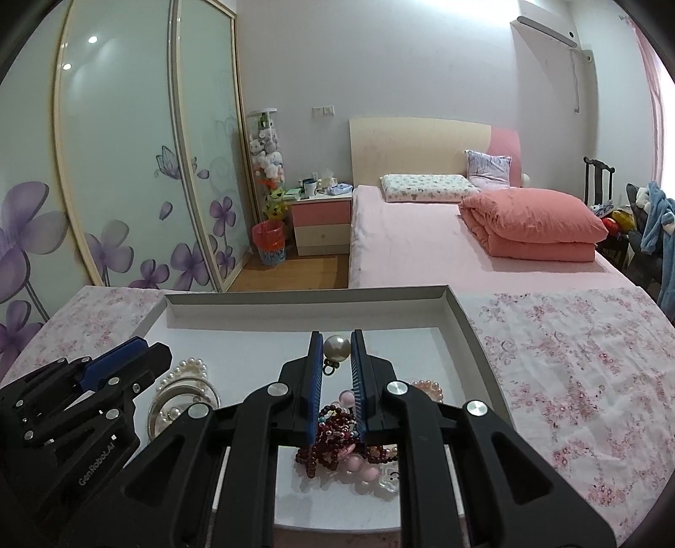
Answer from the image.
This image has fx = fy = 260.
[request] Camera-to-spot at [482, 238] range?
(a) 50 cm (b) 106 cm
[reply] b
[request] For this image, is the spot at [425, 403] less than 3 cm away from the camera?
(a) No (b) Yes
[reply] a
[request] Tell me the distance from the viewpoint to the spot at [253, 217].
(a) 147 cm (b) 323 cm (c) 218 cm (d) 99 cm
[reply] c
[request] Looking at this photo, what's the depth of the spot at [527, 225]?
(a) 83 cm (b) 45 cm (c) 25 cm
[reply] a
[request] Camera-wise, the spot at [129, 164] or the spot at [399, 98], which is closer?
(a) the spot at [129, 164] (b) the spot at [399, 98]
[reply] a
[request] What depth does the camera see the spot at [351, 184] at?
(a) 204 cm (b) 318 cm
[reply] a
